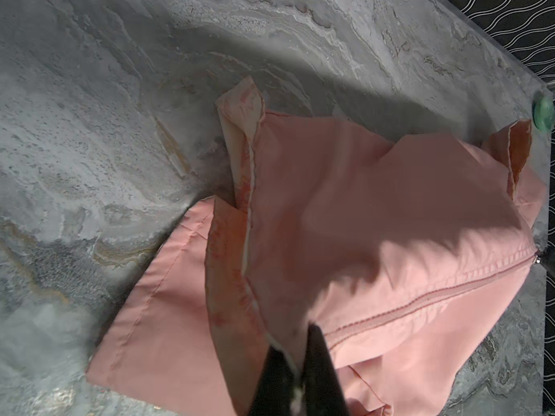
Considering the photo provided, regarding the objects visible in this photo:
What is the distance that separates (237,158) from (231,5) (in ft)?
0.454

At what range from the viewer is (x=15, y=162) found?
19.5 cm

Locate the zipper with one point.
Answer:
(422, 300)

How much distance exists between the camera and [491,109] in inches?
18.17

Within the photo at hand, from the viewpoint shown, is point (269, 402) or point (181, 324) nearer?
point (269, 402)

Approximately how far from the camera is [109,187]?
0.717 feet

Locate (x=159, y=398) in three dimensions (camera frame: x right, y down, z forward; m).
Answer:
(-0.092, 0.141, 0.230)

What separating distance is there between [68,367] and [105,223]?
9.9 centimetres

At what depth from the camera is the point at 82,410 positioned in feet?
0.716

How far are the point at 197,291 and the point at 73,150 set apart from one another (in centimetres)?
13.7

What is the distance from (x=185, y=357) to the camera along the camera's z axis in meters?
0.235

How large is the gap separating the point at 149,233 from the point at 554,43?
0.791 metres

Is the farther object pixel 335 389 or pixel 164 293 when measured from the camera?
pixel 164 293

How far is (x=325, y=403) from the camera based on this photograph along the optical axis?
7.0cm

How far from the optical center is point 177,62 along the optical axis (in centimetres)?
23.4

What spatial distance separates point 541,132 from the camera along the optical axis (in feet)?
1.815

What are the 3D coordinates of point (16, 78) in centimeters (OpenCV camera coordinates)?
(-17.6, -8.3, 19.3)

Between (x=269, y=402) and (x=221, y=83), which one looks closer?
(x=269, y=402)
